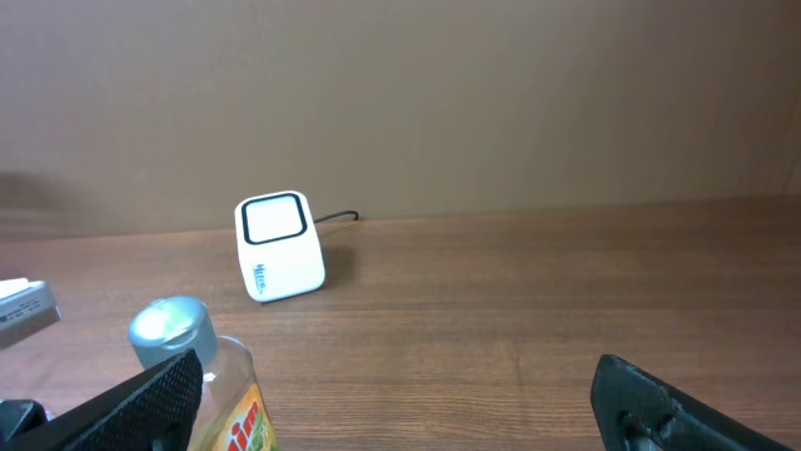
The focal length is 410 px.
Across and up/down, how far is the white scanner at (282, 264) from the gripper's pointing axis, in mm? 129 left and 156 down
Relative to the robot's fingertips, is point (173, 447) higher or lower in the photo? lower
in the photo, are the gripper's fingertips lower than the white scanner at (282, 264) yes
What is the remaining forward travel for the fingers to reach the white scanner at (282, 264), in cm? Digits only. 31.8
